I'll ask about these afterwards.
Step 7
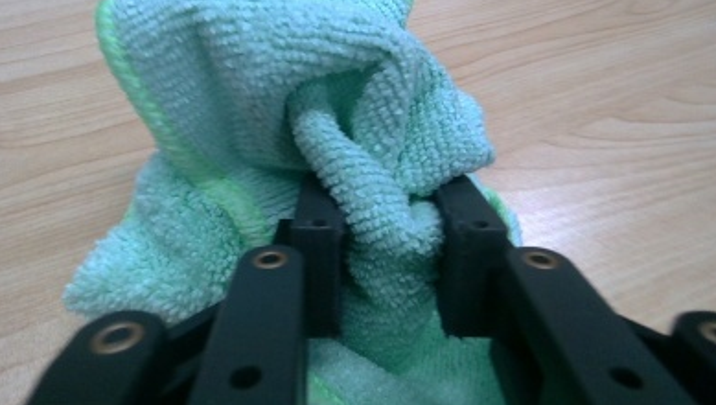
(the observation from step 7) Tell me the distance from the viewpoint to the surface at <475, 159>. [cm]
9.7
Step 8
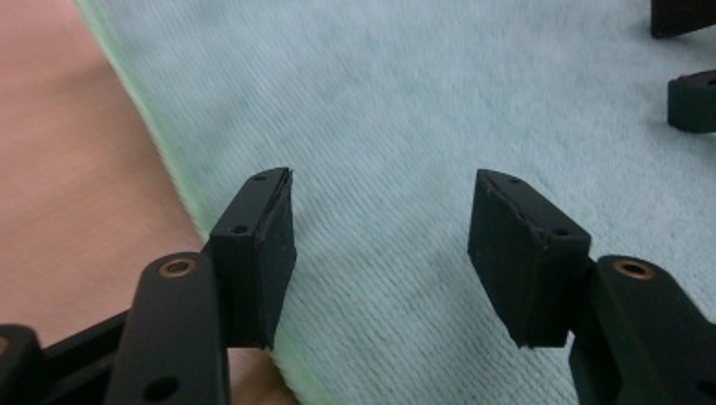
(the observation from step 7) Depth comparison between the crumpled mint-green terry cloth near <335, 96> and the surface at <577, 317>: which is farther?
crumpled mint-green terry cloth near <335, 96>
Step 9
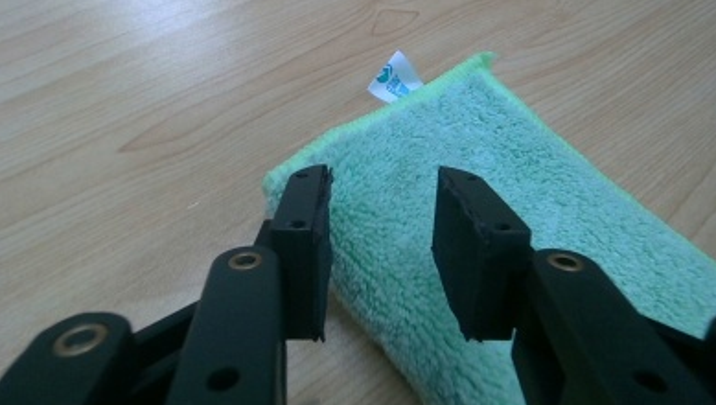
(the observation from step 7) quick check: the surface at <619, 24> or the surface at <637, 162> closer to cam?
surface at <637, 162>
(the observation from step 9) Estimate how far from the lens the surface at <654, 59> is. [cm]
21.3
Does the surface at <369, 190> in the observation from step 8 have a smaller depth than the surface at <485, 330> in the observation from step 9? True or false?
false
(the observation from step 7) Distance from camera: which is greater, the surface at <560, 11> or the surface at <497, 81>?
surface at <560, 11>
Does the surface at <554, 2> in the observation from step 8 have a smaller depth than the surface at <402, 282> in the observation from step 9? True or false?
false
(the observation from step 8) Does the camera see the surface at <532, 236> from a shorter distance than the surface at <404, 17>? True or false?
true
